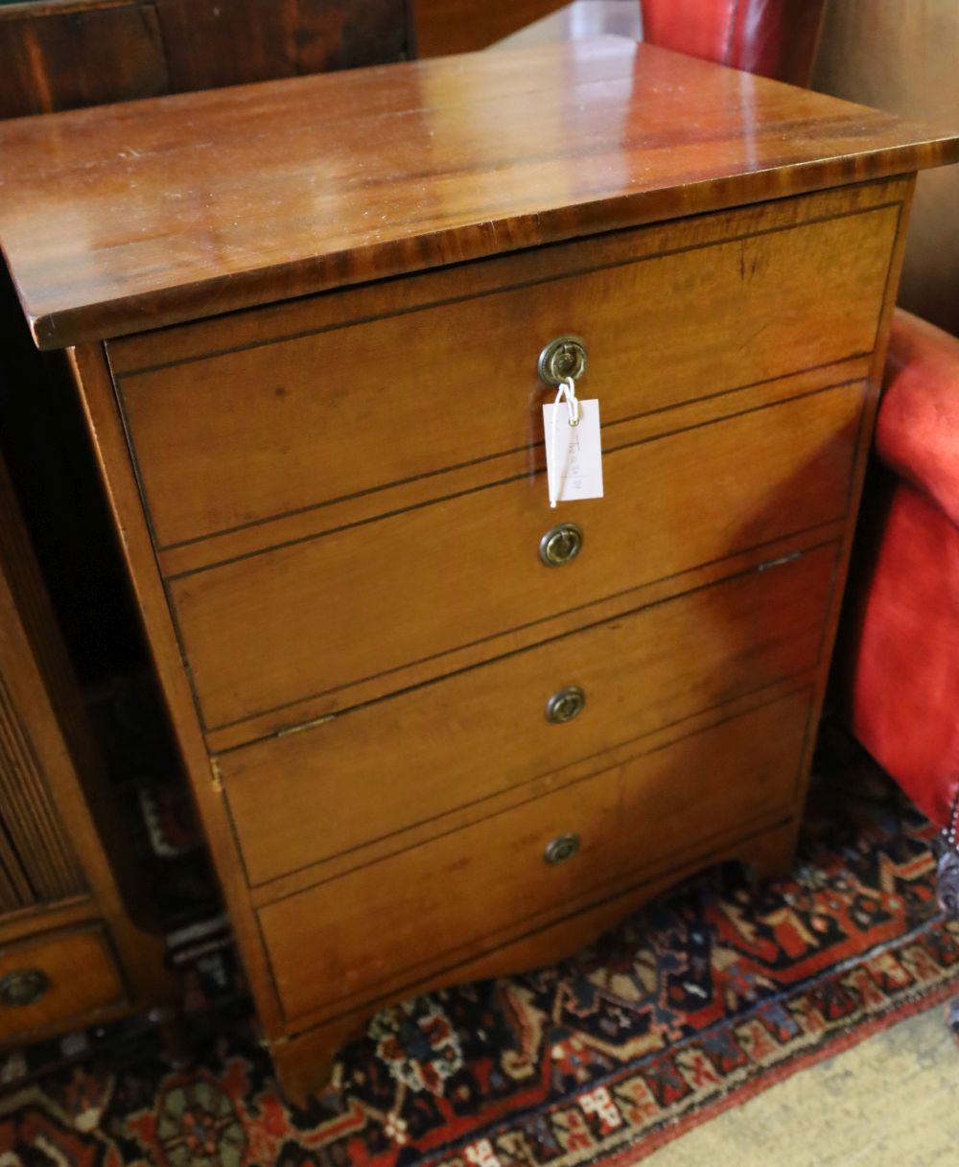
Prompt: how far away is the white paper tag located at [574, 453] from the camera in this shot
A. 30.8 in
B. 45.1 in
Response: B.

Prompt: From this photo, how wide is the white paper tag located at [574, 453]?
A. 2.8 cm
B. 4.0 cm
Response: B.

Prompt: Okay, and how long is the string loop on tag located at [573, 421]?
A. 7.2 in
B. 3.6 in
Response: B.

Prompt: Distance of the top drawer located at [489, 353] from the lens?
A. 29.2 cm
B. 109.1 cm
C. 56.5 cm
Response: B.

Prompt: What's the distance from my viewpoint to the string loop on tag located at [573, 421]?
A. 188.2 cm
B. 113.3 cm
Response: B.

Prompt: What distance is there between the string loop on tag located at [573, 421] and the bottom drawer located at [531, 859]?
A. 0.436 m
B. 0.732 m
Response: A.

